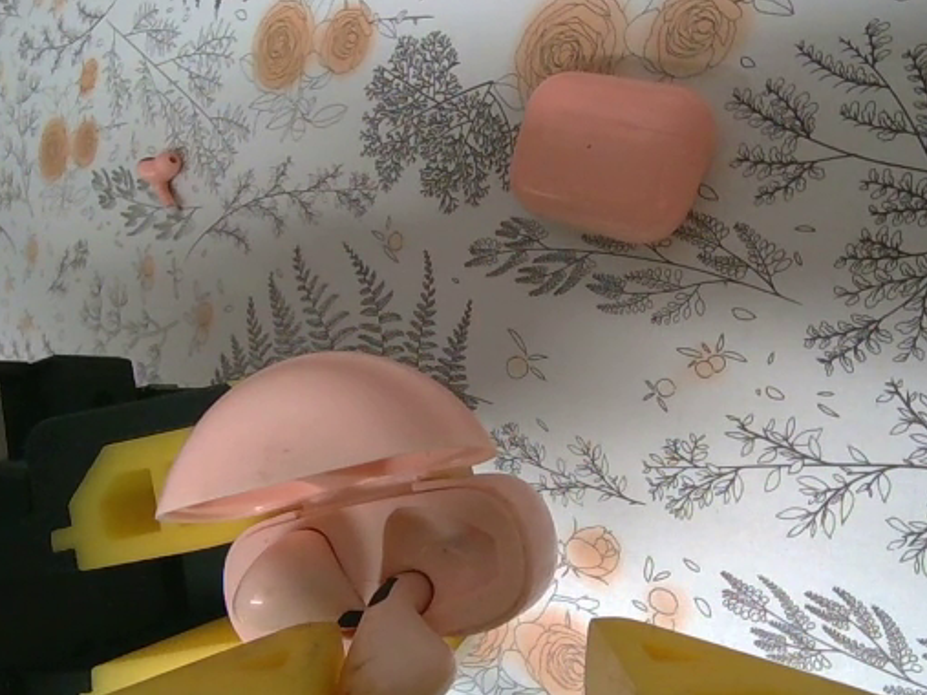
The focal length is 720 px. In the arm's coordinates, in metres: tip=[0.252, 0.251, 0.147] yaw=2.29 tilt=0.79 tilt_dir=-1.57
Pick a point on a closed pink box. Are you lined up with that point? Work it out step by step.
Closed pink box: at (611, 156)
Where the gripper would land if lowered straight down: (466, 652)
Gap right in the picture: about -0.027 m (measured parallel to the ground, though from here the point appears right of the landing spot)
Gap up in the picture: about 0.104 m
Picture right, in the arm's axes = (cos(yaw), sin(yaw)) = (cos(2.29), sin(2.29)) = (-0.659, 0.752)
Picture up, in the arm's axes = (-sin(yaw), cos(yaw)) = (-0.752, -0.659)
Move = gap right * picture right + gap up * picture up = -0.027 * (-0.659, 0.752) + 0.104 * (-0.752, -0.659) = (-0.060, -0.089) m
New position = tip + move = (0.252, 0.251) + (-0.060, -0.089) = (0.192, 0.162) m
Distance to move = sqrt((-0.060)^2 + (-0.089)^2) = 0.107 m
Lined up (within 0.02 m)? 0.107 >= 0.02, so no
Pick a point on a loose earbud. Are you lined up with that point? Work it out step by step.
Loose earbud: at (159, 171)
Where the gripper would land if lowered straight down: (466, 652)
Gap right in the picture: about -0.273 m
Gap up in the picture: about 0.157 m
Picture right, in the arm's axes = (cos(yaw), sin(yaw)) = (cos(2.29), sin(2.29)) = (-0.659, 0.752)
Picture up, in the arm's axes = (-sin(yaw), cos(yaw)) = (-0.752, -0.659)
Move = gap right * picture right + gap up * picture up = -0.273 * (-0.659, 0.752) + 0.157 * (-0.752, -0.659) = (0.062, -0.309) m
New position = tip + move = (0.252, 0.251) + (0.062, -0.309) = (0.314, -0.058) m
Distance to move = sqrt(0.062^2 + (-0.309)^2) = 0.315 m
Lined up (within 0.02 m)? 0.315 >= 0.02, so no
